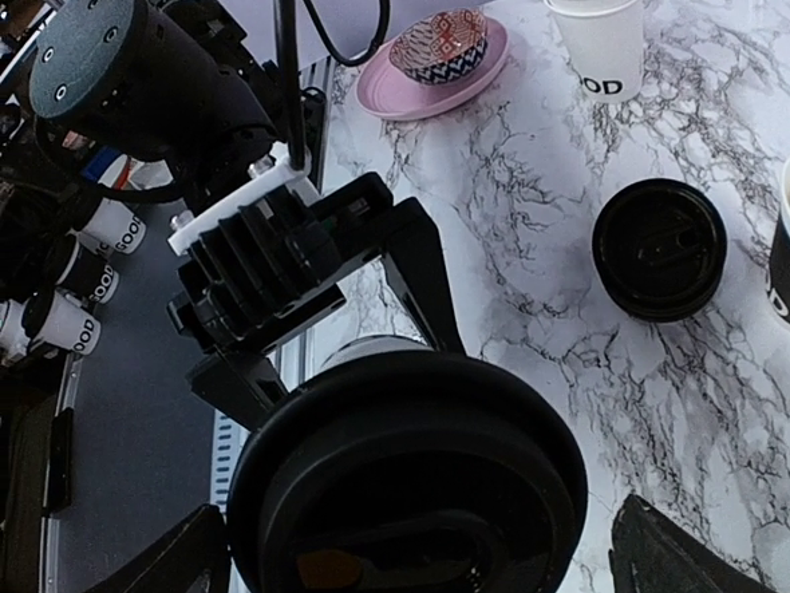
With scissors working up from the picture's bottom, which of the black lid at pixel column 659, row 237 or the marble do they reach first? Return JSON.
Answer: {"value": "the marble"}
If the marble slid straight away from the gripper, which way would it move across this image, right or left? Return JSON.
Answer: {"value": "right"}
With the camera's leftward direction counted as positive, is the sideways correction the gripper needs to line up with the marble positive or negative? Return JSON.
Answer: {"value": "negative"}
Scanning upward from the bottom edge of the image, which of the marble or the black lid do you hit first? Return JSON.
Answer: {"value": "the marble"}
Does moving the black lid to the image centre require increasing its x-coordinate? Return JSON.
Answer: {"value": "no"}
